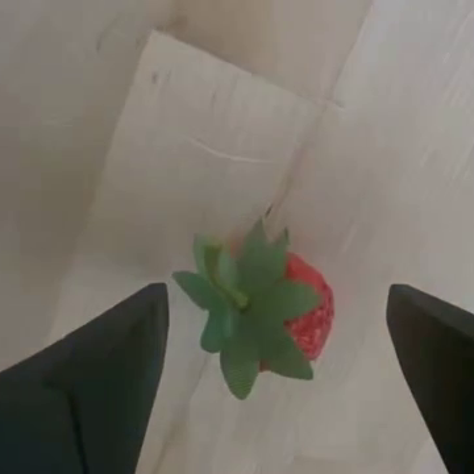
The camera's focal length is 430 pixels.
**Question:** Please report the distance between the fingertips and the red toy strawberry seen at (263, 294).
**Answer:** About 1.2 cm.

